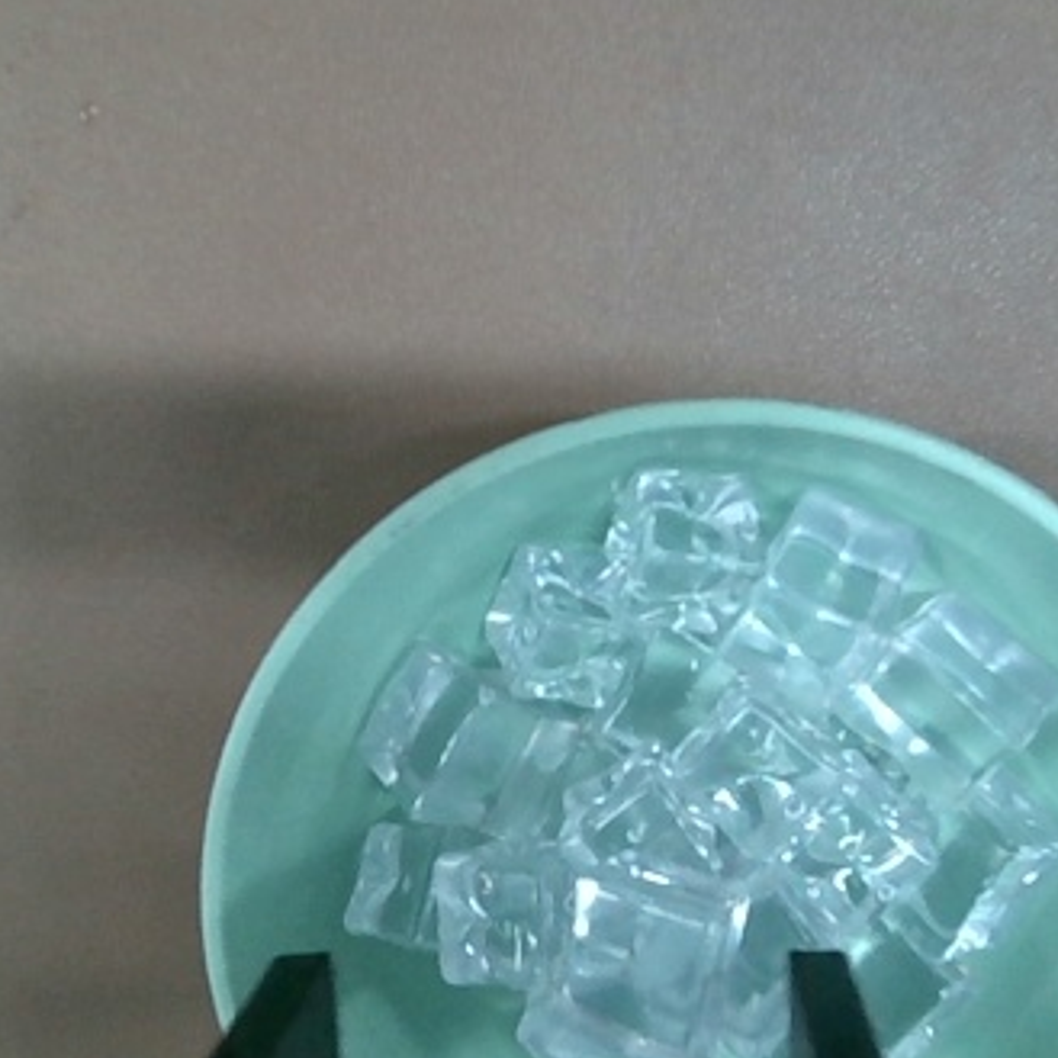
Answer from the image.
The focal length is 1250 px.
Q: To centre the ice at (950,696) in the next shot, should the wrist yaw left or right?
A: Right.
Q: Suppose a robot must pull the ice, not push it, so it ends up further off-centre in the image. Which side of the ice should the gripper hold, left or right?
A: Right.
